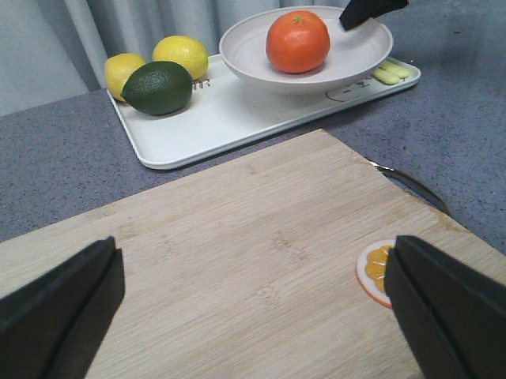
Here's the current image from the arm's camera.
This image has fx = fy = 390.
From the end effector fingertips to the wooden cutting board at 241,249 it is 17 centimetres.
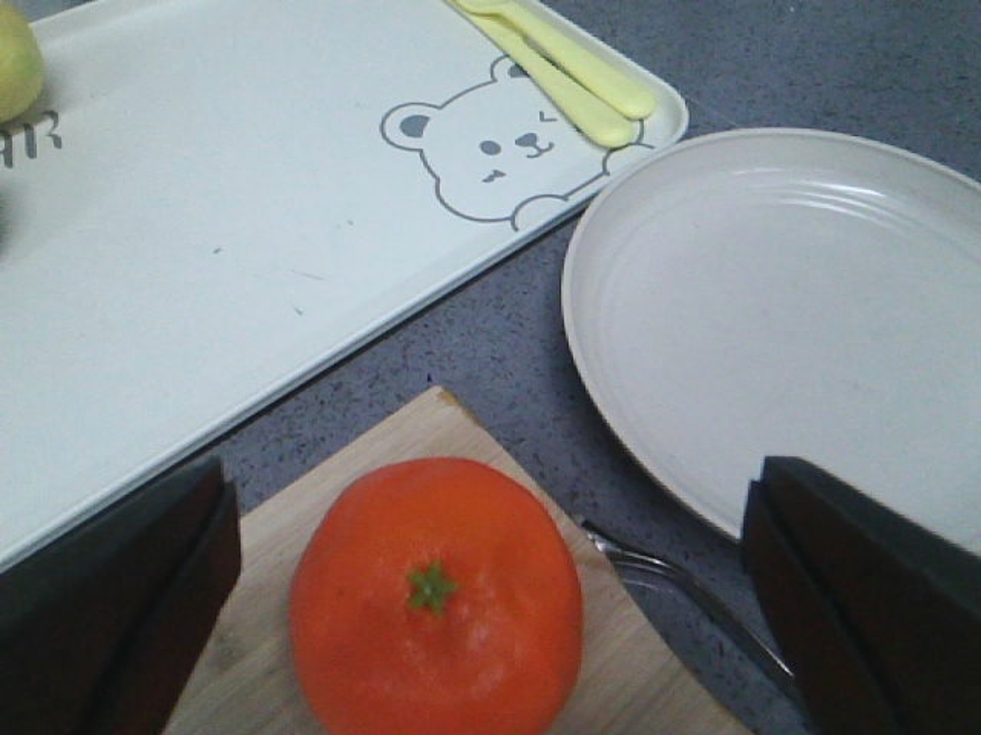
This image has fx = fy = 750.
From the end effector fingertips to the wooden cutting board at 635,689 it is 11 centimetres.
